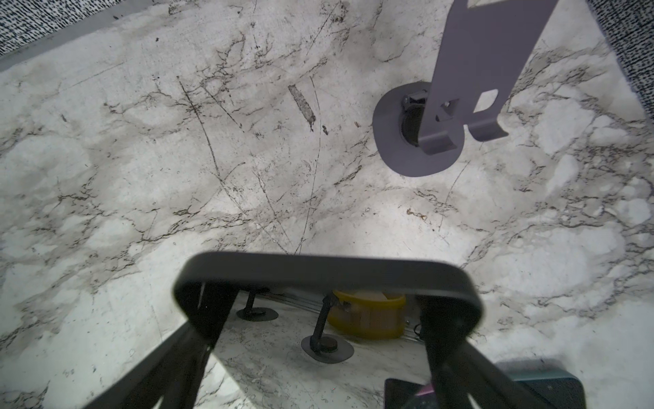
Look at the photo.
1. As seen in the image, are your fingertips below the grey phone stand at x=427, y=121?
Yes.
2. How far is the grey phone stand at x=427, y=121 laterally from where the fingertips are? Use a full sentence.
The lateral move that lines the hand up with the grey phone stand at x=427, y=121 is 0.071 m to the right.
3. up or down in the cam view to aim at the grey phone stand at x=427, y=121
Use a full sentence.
Aiming the end effector at the grey phone stand at x=427, y=121 requires, in the camera image, a move up.
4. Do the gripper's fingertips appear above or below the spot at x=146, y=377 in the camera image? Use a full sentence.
The gripper's fingertips appear above the spot at x=146, y=377 in the camera image.
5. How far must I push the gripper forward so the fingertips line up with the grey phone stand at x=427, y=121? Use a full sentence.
Only counting the approach direction, the grey phone stand at x=427, y=121 is forward of the fingertip plane by 0.095 m.
